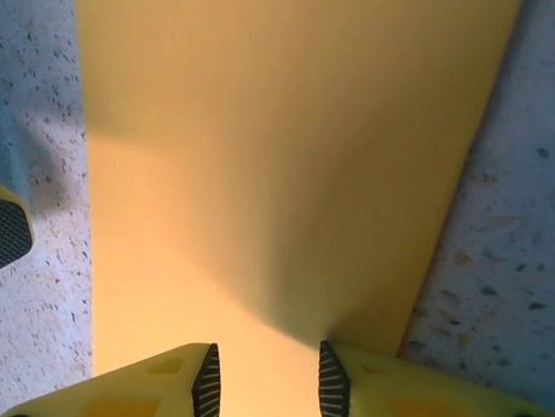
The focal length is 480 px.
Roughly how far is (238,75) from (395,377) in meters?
0.058

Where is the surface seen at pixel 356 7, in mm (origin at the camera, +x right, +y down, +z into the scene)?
(11, -29, 68)

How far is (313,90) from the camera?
0.077 meters

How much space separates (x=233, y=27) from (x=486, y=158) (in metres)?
0.048

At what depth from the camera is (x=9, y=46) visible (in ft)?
0.451

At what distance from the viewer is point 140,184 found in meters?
0.117

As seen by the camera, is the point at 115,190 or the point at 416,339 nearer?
the point at 416,339

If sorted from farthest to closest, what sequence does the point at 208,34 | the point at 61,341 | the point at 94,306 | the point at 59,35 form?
the point at 61,341 → the point at 94,306 → the point at 59,35 → the point at 208,34

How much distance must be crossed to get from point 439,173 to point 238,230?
45 mm

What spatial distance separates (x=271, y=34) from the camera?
7.9 centimetres

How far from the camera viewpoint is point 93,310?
0.159m

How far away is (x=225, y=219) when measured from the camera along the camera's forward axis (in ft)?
0.332

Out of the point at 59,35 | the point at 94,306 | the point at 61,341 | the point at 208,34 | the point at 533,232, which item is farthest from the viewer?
the point at 61,341

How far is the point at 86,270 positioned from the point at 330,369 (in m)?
0.101

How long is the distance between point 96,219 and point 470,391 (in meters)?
0.108

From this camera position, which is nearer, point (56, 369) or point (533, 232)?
point (533, 232)

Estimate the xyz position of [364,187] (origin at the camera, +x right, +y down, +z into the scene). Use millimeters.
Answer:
(14, -3, 78)

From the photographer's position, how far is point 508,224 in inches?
2.62

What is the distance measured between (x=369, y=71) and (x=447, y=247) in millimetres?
29

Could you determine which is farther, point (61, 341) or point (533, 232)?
point (61, 341)

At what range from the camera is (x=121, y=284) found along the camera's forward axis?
0.459 feet

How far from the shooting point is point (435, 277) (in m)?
0.076

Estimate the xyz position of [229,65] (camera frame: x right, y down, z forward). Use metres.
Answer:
(-0.009, -0.027, 0.087)
